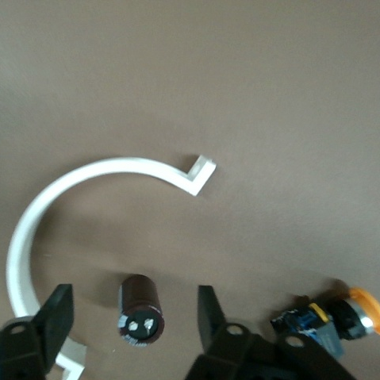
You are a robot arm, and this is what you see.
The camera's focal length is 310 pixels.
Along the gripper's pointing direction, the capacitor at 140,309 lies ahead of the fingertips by 1in.
